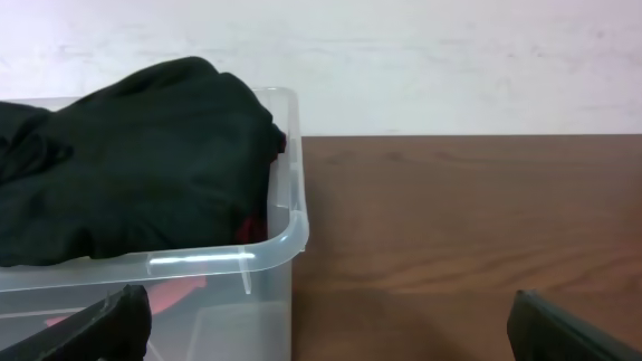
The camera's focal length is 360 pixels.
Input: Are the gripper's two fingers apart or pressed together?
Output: The gripper's two fingers are apart.
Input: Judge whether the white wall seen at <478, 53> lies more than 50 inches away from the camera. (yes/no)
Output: no
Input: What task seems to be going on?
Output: Handling cloth in a bin
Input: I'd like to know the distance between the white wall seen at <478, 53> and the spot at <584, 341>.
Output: 22.4 inches
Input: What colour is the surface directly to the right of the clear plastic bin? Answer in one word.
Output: Brown
